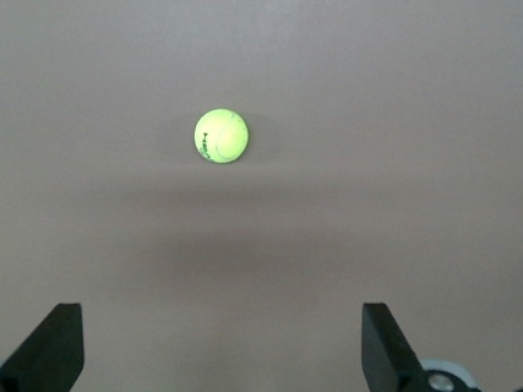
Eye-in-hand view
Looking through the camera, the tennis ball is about 57 centimeters away.
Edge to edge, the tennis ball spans 6 centimeters.
